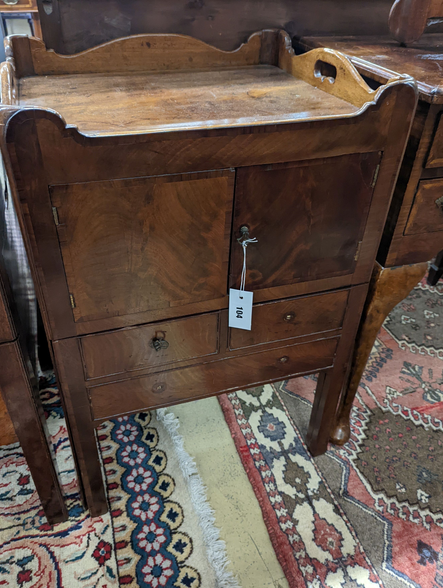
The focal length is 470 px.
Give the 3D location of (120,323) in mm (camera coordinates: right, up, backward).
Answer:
(-185, -53, -855)

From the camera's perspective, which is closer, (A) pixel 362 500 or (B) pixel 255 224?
(B) pixel 255 224

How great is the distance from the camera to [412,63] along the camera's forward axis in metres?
1.00

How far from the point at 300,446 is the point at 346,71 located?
97 centimetres

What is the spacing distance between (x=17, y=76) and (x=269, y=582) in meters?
1.23

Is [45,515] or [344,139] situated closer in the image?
[344,139]

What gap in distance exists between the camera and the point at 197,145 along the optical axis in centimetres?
71

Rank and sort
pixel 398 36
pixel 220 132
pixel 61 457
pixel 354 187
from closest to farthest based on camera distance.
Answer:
1. pixel 220 132
2. pixel 354 187
3. pixel 398 36
4. pixel 61 457

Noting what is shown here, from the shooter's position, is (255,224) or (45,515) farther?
(45,515)

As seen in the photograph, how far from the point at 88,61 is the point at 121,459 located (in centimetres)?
100

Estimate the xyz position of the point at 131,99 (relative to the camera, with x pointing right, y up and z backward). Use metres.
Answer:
(-0.17, 0.37, -0.87)

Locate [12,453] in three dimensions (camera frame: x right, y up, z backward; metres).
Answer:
(-0.57, -0.44, -1.28)

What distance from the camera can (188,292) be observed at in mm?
864

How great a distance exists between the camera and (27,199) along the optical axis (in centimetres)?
67

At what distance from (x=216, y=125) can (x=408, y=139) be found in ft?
1.36

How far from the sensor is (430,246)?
1.05 meters

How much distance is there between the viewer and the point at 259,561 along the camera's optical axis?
1.08 meters

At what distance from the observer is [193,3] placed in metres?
1.08

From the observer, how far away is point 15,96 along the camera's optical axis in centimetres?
83

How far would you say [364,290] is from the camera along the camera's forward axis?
1.01 meters

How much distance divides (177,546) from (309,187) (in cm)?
86

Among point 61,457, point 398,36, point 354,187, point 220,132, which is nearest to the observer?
point 220,132

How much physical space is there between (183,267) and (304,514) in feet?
2.44
